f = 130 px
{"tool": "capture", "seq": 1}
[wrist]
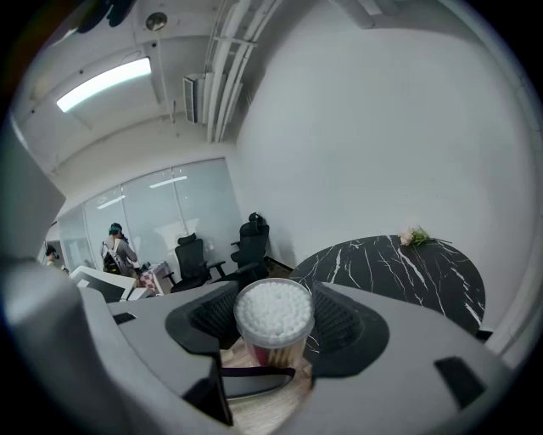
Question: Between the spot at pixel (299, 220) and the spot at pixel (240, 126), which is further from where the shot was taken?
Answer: The spot at pixel (240, 126) is further away.

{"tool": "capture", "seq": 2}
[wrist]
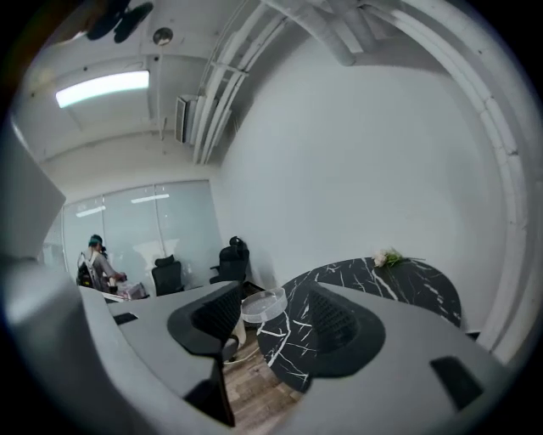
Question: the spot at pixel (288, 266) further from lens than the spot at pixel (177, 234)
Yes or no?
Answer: no

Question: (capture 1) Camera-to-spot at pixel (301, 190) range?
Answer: That's 1.30 meters.

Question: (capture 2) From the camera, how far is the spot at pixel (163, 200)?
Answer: Its depth is about 2.03 meters.

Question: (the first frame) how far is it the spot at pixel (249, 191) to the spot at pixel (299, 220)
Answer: Roughly 1.53 meters.

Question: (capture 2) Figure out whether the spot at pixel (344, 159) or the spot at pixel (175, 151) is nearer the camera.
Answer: The spot at pixel (344, 159) is the nearer one.

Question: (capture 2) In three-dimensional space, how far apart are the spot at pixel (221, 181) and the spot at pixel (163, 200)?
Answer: I get 1.29 meters.

